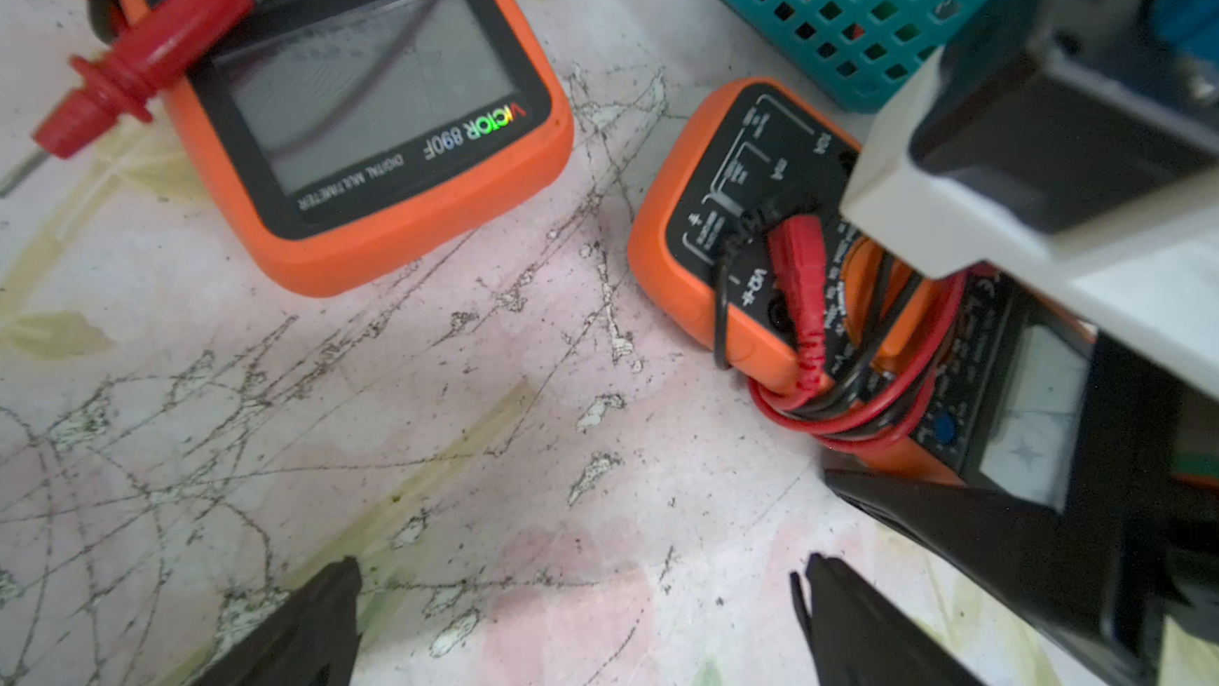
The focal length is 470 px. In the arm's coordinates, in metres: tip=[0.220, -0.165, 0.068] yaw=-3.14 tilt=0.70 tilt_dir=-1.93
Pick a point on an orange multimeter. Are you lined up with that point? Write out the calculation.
Orange multimeter: at (371, 117)
Spot straight below the gripper: (535, 527)
Offset right in the image: about -0.047 m
Offset up in the image: about 0.092 m
Image right, in the arm's axes = (cos(yaw), sin(yaw)) = (cos(-3.14), sin(-3.14)) = (-1.000, -0.002)
Image up, in the arm's axes = (-sin(yaw), cos(yaw)) = (0.002, -1.000)
Move = offset right * image right + offset up * image up = -0.047 * (-1.000, -0.002) + 0.092 * (0.002, -1.000) = (0.047, -0.092) m
Target = tip + move = (0.220, -0.165) + (0.047, -0.092) = (0.267, -0.257) m
Distance to move = sqrt(0.047^2 + (-0.092)^2) = 0.103 m
Lined up (within 0.02 m)? 0.103 >= 0.02, so no
